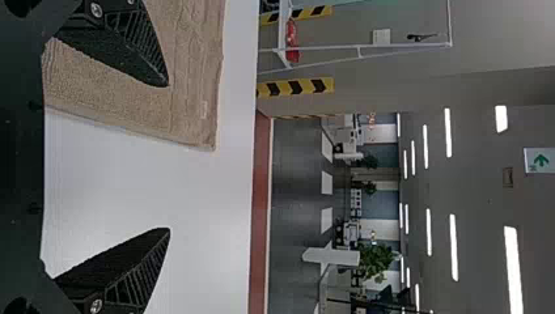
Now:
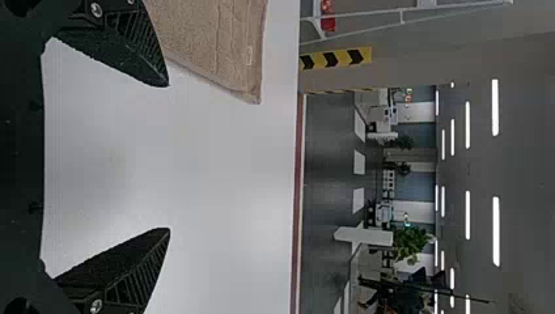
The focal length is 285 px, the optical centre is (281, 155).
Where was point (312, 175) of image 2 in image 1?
[280, 197]
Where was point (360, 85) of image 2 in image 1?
[324, 111]
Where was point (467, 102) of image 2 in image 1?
[425, 125]
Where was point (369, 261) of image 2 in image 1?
[338, 281]
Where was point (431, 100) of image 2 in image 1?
[393, 122]
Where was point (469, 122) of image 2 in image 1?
[426, 144]
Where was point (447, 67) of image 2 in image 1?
[401, 97]
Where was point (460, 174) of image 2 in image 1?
[421, 193]
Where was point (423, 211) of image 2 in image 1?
[389, 228]
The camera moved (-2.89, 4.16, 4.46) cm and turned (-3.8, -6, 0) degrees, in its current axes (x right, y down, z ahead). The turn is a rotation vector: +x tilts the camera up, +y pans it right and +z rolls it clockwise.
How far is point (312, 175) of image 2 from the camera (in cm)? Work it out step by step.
Same point in image 1: (280, 197)
Lens distortion: small
Corrected for the turn = (280, 197) rotated by (3.8, 6, 0) degrees = (310, 178)
Parallax in y = 178 − 175 = 3 px, too small to triangulate
Depth ≈ 352.8 cm
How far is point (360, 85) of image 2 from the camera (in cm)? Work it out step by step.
Same point in image 1: (324, 111)
Lens distortion: small
Corrected for the turn = (324, 111) rotated by (3.8, 6, 0) degrees = (356, 90)
Parallax in y = 90 − 85 = 5 px, too small to triangulate
Depth ≈ 271.9 cm
